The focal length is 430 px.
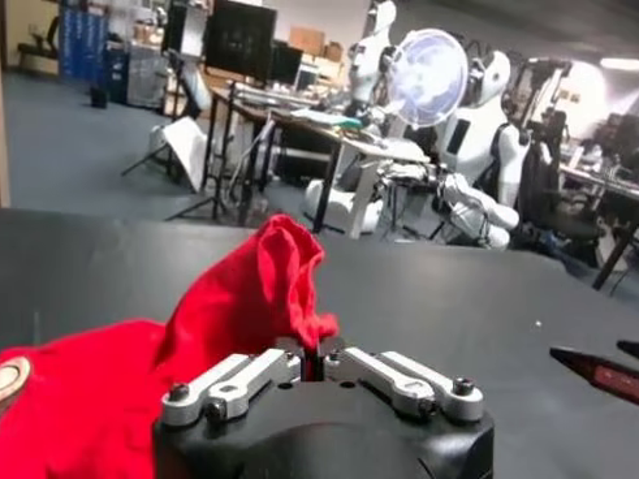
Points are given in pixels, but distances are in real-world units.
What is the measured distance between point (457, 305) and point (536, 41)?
251.91 inches

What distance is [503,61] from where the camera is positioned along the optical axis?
1.863 meters

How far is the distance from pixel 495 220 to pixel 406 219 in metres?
1.923

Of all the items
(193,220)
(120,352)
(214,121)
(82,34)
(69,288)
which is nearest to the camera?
(120,352)

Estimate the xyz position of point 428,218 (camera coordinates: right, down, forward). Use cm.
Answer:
(98.7, -19.5, 396.2)

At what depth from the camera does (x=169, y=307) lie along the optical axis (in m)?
0.412

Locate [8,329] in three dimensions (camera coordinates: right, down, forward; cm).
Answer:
(-25.3, 7.4, 32.9)

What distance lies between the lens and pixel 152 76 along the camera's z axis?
216.59 inches

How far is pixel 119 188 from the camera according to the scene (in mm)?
2847

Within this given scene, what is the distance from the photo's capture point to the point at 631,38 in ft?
17.349

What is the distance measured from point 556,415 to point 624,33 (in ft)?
21.243

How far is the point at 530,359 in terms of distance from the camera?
506 mm

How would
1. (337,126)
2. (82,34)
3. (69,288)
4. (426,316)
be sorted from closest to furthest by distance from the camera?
(69,288)
(426,316)
(337,126)
(82,34)

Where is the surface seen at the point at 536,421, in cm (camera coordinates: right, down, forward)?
(20.1, 16.8, 40.6)

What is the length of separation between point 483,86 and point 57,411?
205.8cm

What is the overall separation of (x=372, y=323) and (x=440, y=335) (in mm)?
83

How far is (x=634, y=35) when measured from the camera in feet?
17.275

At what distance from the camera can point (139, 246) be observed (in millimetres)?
506

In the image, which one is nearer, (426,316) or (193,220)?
(426,316)

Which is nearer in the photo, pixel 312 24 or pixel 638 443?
pixel 638 443

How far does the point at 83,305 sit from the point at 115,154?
11.631 feet

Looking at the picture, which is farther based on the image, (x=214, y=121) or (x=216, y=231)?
(x=214, y=121)

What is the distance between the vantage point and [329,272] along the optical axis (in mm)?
577
